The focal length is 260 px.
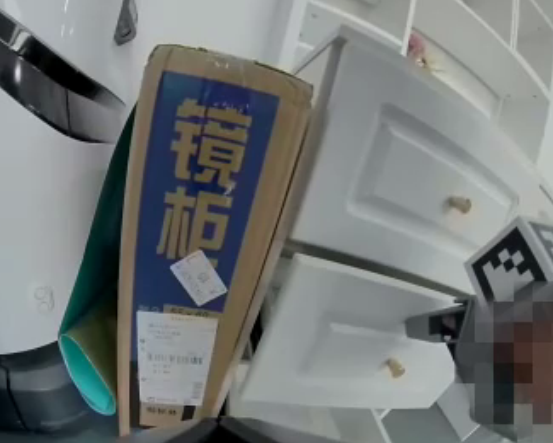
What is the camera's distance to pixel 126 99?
54.6cm

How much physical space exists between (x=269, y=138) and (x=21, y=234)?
0.330 meters

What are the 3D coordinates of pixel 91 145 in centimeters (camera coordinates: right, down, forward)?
(-27.3, -13.4, 34.2)

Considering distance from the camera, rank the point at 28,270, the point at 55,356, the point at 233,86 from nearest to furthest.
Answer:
the point at 233,86 < the point at 28,270 < the point at 55,356

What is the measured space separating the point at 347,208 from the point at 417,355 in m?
0.222

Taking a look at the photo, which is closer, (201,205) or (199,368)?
(201,205)

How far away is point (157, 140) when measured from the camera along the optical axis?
8.65 inches

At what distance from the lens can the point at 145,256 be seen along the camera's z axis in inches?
9.51

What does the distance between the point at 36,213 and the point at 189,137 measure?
24.0 centimetres

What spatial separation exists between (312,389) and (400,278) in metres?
0.191

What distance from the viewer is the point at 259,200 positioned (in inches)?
10.27

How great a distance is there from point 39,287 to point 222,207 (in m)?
0.301

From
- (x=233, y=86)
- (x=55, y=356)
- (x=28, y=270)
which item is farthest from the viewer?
(x=55, y=356)

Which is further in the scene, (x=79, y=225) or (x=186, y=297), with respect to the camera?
(x=79, y=225)

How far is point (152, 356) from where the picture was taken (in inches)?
10.86

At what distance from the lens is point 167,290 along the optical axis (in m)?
0.258

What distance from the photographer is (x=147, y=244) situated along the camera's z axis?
23.9cm

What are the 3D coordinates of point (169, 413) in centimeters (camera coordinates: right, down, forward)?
(-16.4, 30.4, 31.1)

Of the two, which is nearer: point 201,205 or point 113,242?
point 201,205

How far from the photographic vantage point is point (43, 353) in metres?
0.282

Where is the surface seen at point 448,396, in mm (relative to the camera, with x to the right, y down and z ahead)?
(745, 637, 836)

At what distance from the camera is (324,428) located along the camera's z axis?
1.570 feet

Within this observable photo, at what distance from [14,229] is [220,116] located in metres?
0.294
